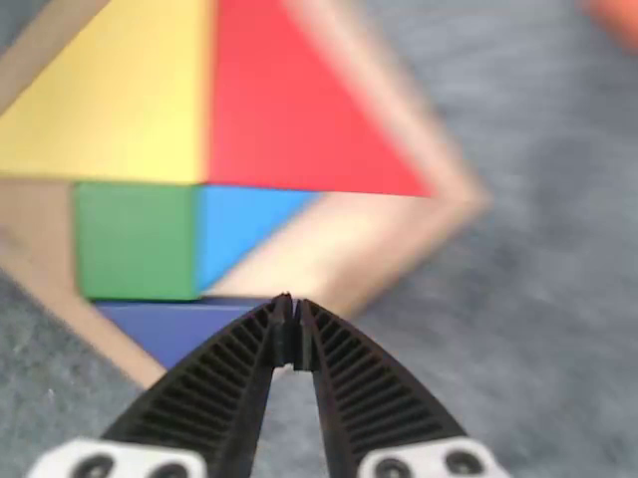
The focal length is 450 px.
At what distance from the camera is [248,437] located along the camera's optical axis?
0.094m

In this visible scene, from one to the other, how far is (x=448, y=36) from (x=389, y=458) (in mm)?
126

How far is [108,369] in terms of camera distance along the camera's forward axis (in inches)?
6.39

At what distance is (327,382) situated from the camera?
0.318ft

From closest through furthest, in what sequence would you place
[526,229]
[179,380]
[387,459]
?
[387,459] → [179,380] → [526,229]

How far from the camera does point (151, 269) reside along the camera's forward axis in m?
0.152

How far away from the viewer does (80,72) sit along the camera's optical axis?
137 millimetres

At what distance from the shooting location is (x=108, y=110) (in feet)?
0.458

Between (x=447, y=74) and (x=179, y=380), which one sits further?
(x=447, y=74)

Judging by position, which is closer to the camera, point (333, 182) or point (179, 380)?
point (179, 380)

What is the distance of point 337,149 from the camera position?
0.147 metres

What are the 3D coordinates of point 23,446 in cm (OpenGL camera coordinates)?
(-10.8, -7.8, -16.7)

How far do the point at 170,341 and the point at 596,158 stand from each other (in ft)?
0.527

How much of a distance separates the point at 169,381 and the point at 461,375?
120 mm

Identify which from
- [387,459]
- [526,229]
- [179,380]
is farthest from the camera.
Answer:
[526,229]

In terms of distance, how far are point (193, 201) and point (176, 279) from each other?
2.7cm

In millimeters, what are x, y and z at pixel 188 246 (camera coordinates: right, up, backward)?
(-42, -4, -151)

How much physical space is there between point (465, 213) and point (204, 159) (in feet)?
0.296

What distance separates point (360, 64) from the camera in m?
0.142

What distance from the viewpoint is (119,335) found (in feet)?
0.510

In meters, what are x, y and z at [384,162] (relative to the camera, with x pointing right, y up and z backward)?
(0.023, 0.024, -0.149)

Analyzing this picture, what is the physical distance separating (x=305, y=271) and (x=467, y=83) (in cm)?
8.2
